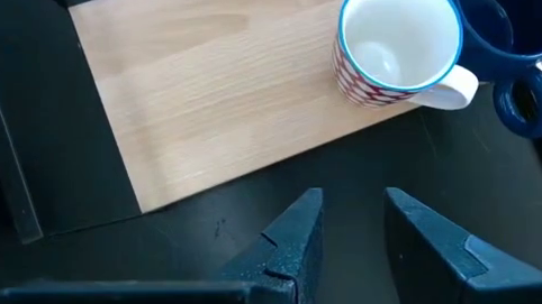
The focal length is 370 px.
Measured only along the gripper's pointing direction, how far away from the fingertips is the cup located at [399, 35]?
0.234 meters.

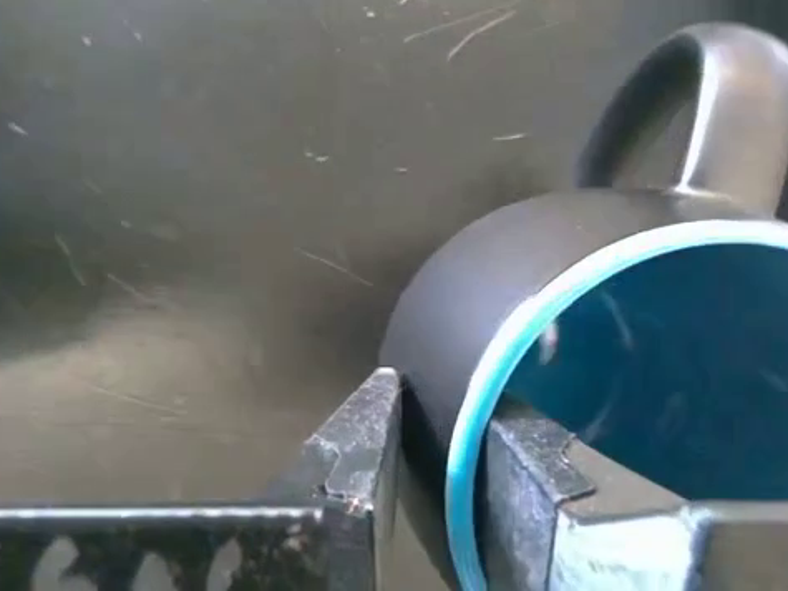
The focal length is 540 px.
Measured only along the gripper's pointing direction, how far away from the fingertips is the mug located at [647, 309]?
0.025 meters.

